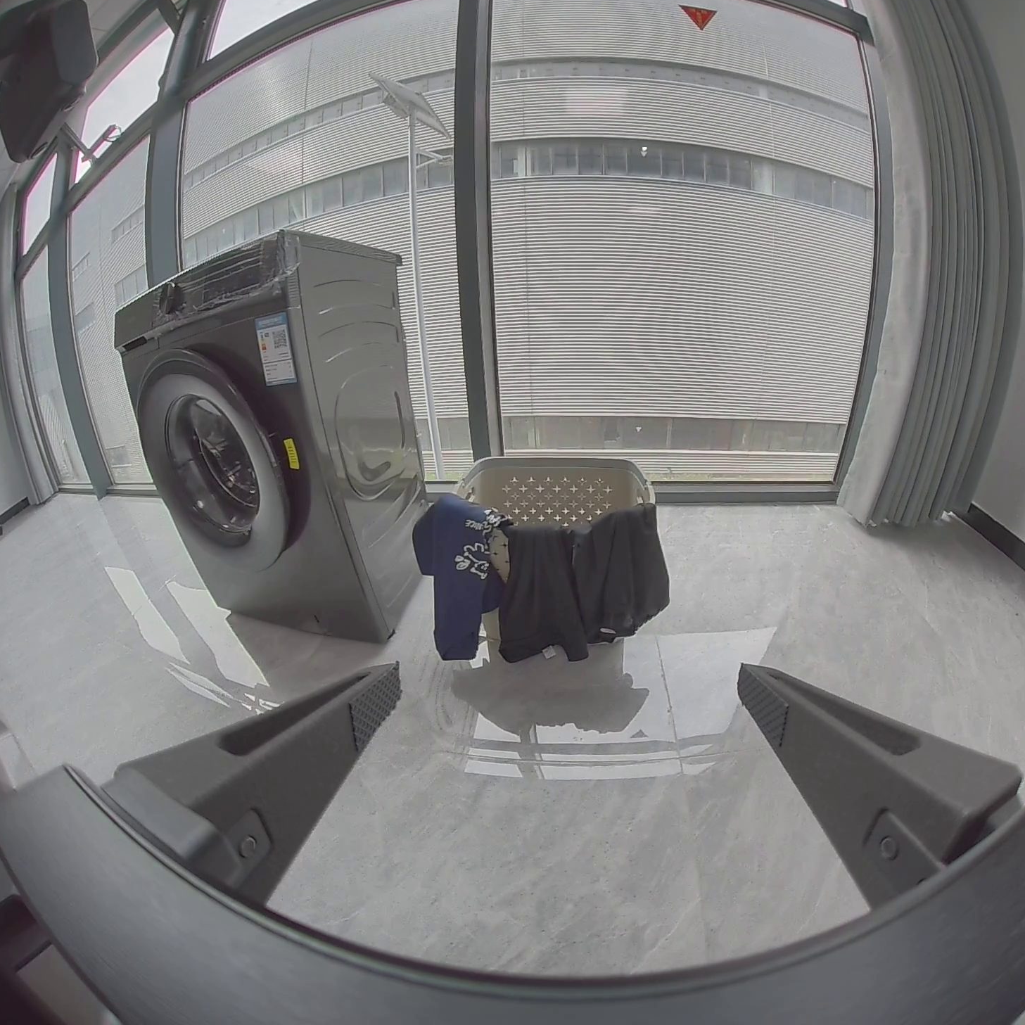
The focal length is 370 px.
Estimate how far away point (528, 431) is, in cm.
136.4
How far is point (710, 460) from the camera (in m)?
1.394
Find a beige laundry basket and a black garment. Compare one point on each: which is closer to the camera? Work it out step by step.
Beige laundry basket: pixel (556, 490), depth: about 87.5 cm
Black garment: pixel (622, 576), depth: about 61.6 cm
Compare the depths: 61.6 < 87.5
Closer: black garment
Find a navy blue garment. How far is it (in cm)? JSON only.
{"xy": [453, 531], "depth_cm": 61.8}
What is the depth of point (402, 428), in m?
0.842
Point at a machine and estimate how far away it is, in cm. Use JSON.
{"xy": [265, 362], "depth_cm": 47.3}
